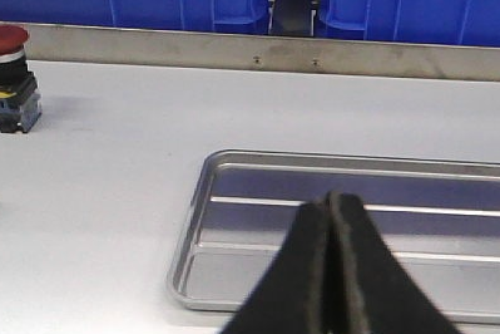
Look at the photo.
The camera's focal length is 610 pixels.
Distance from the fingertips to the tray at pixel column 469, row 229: 29.2 centimeters.
